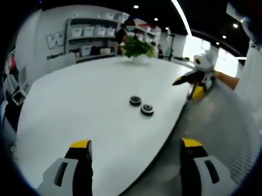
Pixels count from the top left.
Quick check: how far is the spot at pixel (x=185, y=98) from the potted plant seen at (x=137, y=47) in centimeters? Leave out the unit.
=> 67.7
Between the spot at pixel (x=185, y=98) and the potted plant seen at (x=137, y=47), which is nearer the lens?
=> spot at pixel (x=185, y=98)
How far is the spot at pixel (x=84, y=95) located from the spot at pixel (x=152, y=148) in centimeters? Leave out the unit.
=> 32.4
